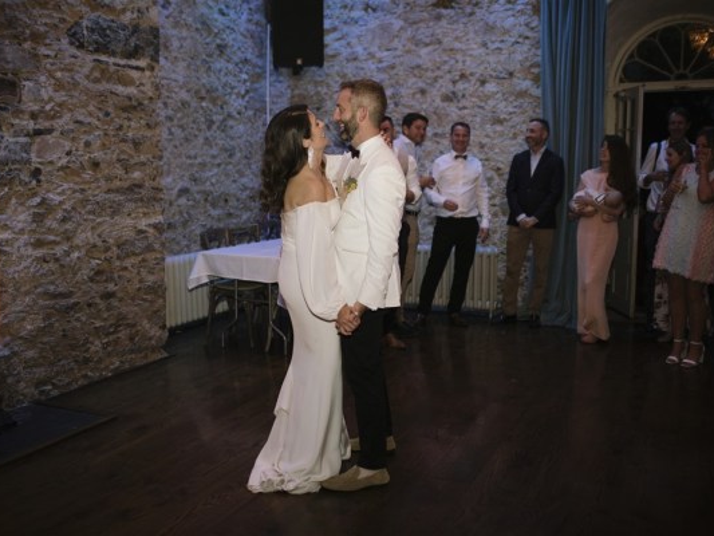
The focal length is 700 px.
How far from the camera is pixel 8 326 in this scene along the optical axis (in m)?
4.10

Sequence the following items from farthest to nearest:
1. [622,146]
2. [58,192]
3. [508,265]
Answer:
[508,265] > [622,146] > [58,192]

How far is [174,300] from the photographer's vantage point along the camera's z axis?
6.06 meters

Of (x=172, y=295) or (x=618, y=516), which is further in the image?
(x=172, y=295)

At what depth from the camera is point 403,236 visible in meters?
5.57

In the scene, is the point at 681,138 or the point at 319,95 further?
the point at 319,95

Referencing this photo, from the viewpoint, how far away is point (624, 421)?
3980mm

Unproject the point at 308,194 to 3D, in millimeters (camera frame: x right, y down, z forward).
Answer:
(-201, -304, 2897)

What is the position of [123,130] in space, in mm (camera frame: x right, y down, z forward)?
(-1613, -950, 4790)

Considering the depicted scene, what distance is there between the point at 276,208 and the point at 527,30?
466cm

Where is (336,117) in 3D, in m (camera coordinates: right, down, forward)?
(-0.09, -0.66, 3.07)

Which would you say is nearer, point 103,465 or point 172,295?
point 103,465

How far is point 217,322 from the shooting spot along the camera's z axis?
257 inches

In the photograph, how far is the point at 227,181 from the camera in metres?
7.05

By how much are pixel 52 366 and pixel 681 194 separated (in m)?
4.45

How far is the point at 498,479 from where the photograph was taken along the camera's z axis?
3.22 m

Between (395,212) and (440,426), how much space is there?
155cm

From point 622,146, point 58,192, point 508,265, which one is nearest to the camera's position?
point 58,192

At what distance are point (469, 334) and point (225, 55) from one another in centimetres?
360

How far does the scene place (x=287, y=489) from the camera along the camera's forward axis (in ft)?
9.94

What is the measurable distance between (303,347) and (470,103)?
4595 millimetres

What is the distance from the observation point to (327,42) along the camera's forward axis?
7.47m

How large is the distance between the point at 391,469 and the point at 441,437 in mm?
497
